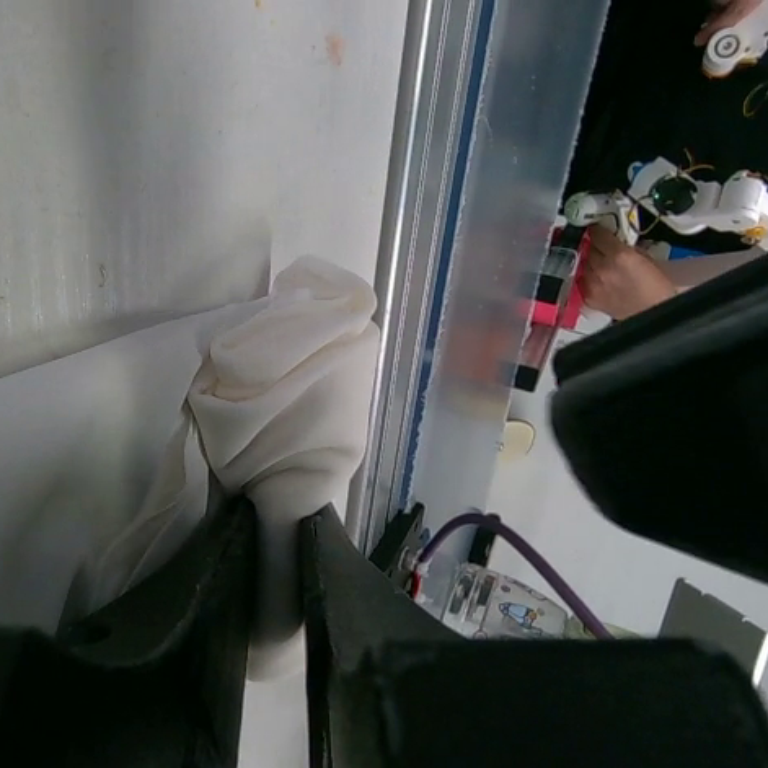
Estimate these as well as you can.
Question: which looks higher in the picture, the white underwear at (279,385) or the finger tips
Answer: The white underwear at (279,385).

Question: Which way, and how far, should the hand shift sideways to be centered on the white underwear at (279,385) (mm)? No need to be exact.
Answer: 2 millimeters to the right.

